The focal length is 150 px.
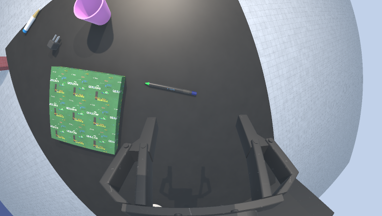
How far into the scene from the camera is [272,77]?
1275 mm

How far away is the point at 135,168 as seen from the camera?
1.436ft

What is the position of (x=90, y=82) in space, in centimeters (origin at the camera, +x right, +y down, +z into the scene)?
(-24.8, -6.3, 31.1)

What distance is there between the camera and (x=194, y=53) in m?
0.390

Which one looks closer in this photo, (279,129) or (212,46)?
(212,46)

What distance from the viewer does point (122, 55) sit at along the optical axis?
352 millimetres

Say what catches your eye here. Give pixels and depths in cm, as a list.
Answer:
- pen [171,88]: 39.1 cm
- cup [91,6]: 26.4 cm
- plug [53,43]: 26.5 cm
- box [85,108]: 32.2 cm

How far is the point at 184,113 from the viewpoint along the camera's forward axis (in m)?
0.426

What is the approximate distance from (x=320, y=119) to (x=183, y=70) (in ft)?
7.472

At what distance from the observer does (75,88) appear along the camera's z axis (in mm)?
305

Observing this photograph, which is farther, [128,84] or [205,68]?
[205,68]

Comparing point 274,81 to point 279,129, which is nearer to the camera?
point 274,81

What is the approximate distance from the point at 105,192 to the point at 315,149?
8.879 feet

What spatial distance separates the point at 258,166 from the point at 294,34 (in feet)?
5.741

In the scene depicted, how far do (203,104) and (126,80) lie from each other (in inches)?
8.78

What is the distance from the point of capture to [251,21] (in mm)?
1100

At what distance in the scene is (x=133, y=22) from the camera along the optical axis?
335 mm

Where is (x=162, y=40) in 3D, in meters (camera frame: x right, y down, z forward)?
(-0.074, -0.176, 0.365)
